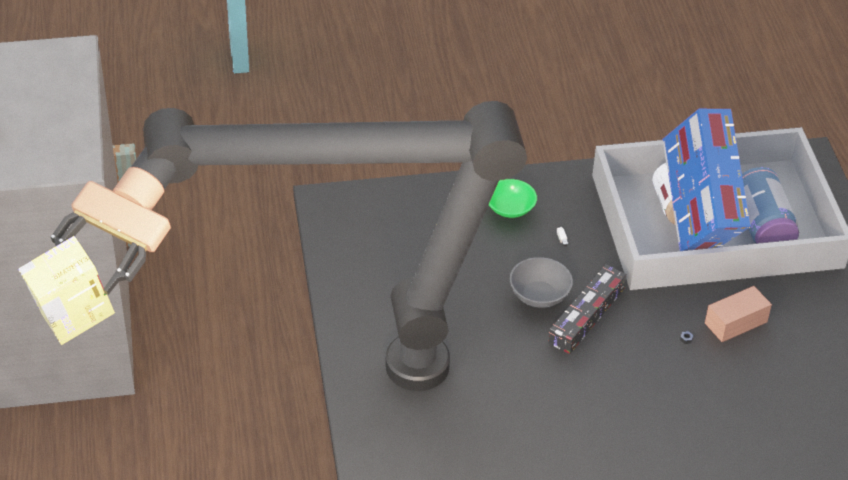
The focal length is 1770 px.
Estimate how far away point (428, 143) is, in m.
2.66
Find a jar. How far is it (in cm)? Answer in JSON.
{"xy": [768, 207], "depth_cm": 317.7}
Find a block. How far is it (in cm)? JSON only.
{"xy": [738, 313], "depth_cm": 304.8}
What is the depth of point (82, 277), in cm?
263.9
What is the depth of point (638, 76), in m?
5.00
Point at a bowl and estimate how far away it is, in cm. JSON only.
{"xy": [540, 282], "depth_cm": 314.6}
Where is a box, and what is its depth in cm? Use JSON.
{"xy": [67, 290], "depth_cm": 264.2}
